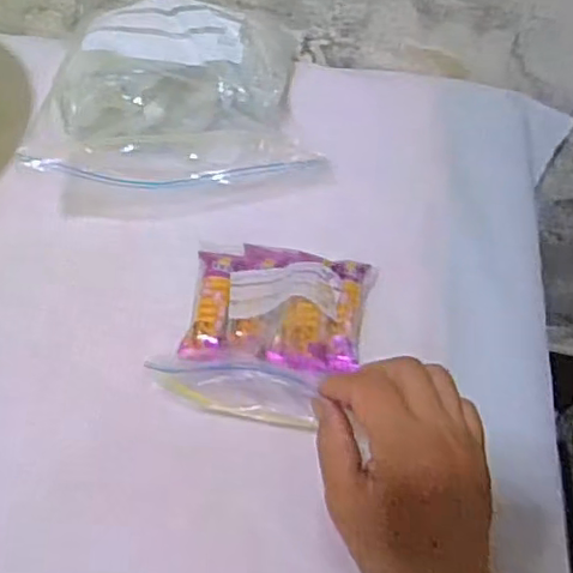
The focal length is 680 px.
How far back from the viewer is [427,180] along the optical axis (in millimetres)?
572

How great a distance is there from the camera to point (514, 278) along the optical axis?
534mm

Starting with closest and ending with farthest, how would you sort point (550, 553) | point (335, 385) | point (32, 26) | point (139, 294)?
point (335, 385), point (550, 553), point (139, 294), point (32, 26)

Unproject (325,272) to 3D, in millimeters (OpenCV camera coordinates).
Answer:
(25, -11, 466)

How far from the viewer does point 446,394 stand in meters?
0.371

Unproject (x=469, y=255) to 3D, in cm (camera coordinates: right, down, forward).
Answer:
(13.3, -2.5, 53.0)

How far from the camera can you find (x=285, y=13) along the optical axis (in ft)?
2.109

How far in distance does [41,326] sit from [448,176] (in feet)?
1.147

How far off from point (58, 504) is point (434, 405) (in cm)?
23.0

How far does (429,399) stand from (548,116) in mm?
420

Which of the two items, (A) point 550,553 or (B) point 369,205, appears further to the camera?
(B) point 369,205

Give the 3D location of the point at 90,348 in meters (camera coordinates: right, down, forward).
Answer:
(-0.141, 0.044, 0.484)

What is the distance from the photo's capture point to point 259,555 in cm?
40.2

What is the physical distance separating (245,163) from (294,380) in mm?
212

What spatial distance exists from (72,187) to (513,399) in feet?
1.181

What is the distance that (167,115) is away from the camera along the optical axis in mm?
565

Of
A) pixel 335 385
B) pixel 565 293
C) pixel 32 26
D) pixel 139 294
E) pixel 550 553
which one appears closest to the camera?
pixel 335 385

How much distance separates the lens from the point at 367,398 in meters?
0.360

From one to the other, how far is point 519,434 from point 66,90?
1.359 feet

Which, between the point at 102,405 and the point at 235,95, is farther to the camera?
the point at 235,95

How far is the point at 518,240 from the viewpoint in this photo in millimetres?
558

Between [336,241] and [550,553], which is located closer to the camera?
[550,553]

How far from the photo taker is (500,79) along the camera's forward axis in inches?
26.09
